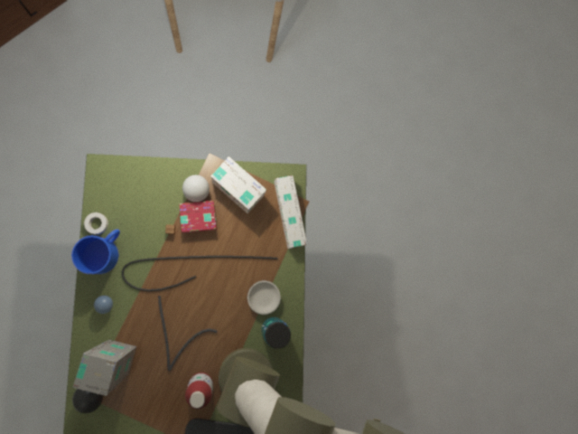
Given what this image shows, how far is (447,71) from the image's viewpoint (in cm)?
200.5

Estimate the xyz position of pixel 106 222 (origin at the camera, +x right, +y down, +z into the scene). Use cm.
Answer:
(-45.3, 1.4, 108.3)

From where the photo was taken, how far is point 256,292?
3.688ft

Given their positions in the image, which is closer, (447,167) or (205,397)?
(205,397)

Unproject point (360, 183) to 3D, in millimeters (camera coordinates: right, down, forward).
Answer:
(300, -142, 1884)

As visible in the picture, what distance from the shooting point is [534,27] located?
209.2 cm

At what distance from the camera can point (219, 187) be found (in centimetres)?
112.7

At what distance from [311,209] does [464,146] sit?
2.414 ft

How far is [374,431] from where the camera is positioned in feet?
2.528

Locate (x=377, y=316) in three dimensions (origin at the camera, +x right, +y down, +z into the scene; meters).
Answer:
(0.355, 0.400, 1.818)

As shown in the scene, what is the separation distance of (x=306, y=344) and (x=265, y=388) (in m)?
0.933

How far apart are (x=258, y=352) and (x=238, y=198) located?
378 mm

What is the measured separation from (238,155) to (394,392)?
1.136 metres

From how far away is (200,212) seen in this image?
1106 millimetres

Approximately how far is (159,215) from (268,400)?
1.798 feet

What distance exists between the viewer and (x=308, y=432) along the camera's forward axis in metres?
0.670

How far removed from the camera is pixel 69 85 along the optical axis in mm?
1774

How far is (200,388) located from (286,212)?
1.507ft

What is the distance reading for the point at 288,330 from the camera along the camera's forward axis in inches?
40.27
